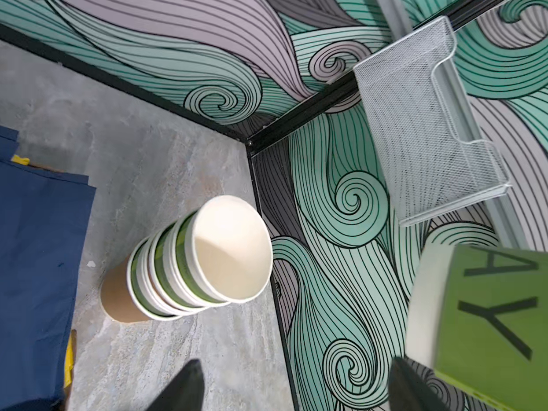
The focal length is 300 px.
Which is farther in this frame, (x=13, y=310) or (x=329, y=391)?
(x=329, y=391)

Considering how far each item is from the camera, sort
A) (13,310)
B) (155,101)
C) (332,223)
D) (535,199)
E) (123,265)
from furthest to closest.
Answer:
(332,223) → (155,101) → (535,199) → (123,265) → (13,310)

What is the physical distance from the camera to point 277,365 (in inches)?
20.82

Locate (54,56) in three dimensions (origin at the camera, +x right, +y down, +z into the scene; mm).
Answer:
(-299, -193, 430)

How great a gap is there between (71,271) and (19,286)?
3.7 cm

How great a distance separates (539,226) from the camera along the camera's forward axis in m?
0.408

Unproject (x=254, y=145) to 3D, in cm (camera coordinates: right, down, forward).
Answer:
(-4.6, -14.0, 74.3)

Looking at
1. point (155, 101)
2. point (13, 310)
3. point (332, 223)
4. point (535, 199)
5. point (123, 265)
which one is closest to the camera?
point (13, 310)

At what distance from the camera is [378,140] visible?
0.466 metres

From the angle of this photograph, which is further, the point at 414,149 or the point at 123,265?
the point at 414,149

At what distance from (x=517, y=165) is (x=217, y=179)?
50.6 centimetres

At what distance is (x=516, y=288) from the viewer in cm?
11.3

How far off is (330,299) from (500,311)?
502 mm

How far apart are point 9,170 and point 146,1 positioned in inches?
10.55

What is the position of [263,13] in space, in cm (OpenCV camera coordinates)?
(-1.4, -27.5, 45.2)

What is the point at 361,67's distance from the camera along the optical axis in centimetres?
49.6

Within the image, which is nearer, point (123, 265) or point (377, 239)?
point (123, 265)

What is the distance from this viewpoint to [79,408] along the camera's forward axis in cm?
31.0

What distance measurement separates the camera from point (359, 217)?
57.6cm

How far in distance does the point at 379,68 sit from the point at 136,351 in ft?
1.691

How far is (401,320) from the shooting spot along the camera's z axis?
511mm

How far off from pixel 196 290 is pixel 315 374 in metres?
0.457

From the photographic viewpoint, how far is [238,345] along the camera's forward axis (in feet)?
1.581
